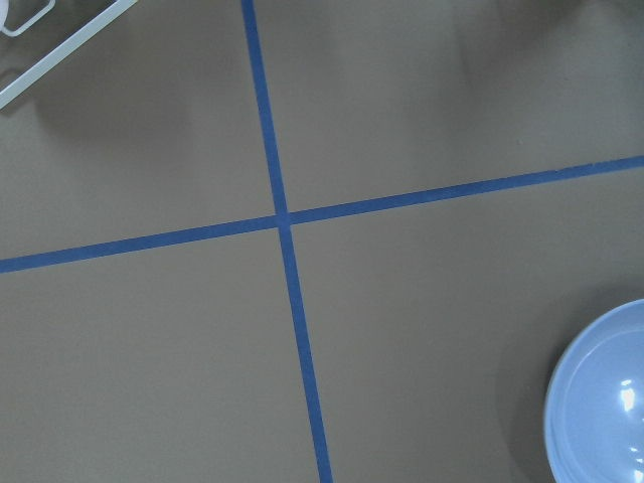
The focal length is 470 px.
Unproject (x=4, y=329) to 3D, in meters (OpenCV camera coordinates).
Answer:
(-0.237, 0.064, 0.348)

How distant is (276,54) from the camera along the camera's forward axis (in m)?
0.38

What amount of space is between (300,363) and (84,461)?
17.6cm

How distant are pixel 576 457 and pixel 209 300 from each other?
31.7 cm

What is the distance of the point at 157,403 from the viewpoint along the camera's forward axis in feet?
1.16

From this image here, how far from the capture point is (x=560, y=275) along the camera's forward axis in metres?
0.39

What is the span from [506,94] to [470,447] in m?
0.29

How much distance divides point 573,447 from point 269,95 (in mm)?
373

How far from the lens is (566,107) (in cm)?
39.5

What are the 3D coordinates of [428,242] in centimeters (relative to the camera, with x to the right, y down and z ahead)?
(8.5, -0.2, 37.9)

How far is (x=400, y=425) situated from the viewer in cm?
36.9

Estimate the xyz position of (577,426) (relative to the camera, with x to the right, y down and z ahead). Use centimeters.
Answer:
(20.5, 14.7, 37.6)

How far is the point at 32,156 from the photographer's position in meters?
0.36

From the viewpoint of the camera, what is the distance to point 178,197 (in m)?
0.36

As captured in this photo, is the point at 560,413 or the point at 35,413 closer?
the point at 35,413

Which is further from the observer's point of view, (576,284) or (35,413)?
(576,284)

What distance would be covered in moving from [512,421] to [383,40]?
327 millimetres

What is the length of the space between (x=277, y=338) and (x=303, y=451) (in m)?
0.09

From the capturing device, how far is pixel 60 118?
360mm

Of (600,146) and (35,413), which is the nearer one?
(35,413)

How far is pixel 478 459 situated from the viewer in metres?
0.37
